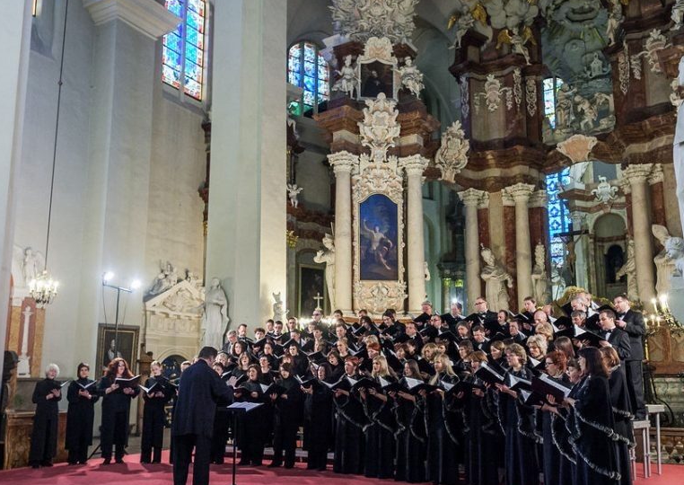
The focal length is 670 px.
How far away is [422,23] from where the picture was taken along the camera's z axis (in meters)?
23.7

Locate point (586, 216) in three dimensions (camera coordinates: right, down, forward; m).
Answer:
(9.42, -0.98, 25.66)

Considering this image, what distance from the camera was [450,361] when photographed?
767cm

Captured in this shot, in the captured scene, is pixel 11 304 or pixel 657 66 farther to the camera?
pixel 657 66

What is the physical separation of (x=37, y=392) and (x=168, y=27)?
11.3 metres

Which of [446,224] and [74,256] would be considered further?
[446,224]

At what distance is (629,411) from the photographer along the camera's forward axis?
5.60 meters

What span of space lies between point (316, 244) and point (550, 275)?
714cm

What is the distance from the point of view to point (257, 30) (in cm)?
1440

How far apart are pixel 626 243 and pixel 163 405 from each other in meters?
20.5

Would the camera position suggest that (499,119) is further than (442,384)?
Yes

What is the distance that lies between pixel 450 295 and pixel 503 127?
7.14m

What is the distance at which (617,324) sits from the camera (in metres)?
7.54

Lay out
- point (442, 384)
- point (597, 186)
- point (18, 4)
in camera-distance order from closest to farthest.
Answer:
1. point (442, 384)
2. point (18, 4)
3. point (597, 186)

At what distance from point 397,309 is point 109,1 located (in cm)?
1011

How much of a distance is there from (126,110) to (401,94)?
23.6 ft

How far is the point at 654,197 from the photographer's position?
17092 millimetres

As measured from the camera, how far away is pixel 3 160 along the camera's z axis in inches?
354

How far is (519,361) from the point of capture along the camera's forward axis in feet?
21.5

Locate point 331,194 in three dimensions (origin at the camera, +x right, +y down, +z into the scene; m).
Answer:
(-0.34, -1.57, 21.93)

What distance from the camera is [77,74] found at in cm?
1597

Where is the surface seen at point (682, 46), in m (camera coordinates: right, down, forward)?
(7.75, -4.46, 15.26)

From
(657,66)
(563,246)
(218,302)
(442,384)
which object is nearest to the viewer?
(442,384)
